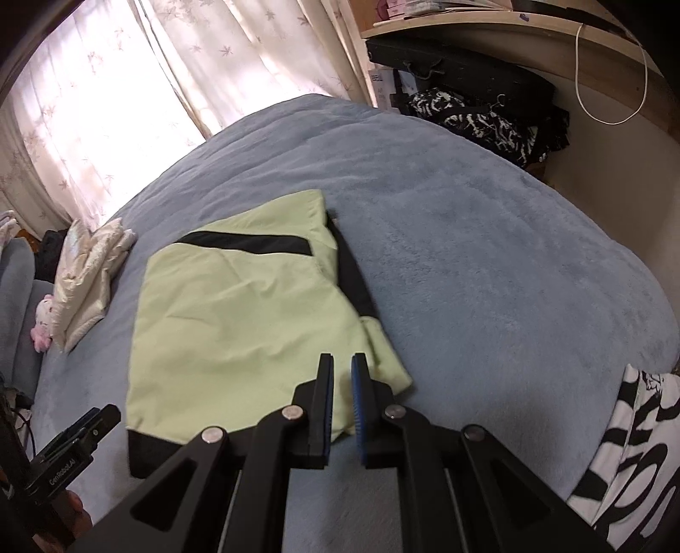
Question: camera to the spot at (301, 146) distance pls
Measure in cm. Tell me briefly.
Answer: Close to 49.1 cm.

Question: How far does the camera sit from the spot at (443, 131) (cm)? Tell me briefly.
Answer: Around 37.4 cm.

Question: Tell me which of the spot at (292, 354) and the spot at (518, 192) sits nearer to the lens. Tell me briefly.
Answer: The spot at (292, 354) is nearer.

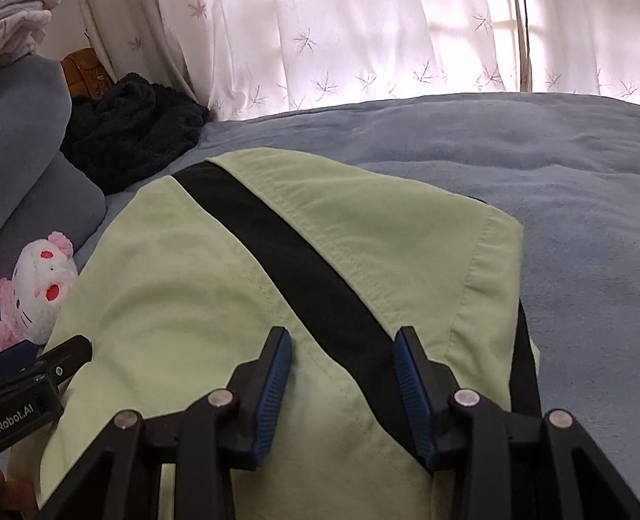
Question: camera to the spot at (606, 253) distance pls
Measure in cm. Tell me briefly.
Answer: Close to 22.8 cm.

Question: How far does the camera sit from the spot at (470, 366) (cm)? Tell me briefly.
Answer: Around 10.2 cm.

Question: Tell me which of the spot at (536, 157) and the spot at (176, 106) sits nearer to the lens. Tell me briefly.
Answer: The spot at (536, 157) is nearer.

